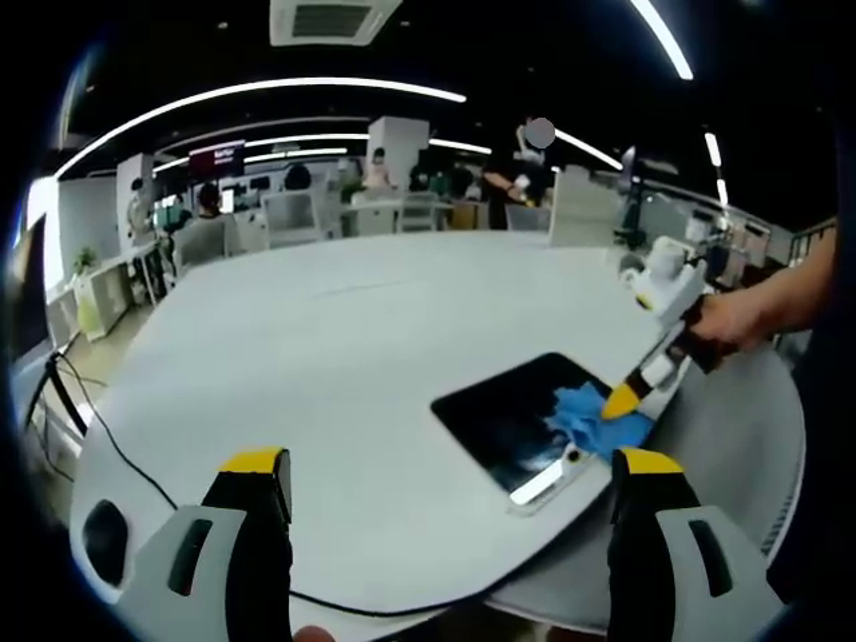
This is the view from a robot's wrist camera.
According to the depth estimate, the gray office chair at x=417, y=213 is 320.7 cm from the camera.
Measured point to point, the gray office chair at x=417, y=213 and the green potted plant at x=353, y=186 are 83.8 cm apart.
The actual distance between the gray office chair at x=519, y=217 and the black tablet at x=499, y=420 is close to 165.1 cm.
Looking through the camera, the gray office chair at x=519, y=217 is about 166.8 cm away.
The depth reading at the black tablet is 28.9 cm.
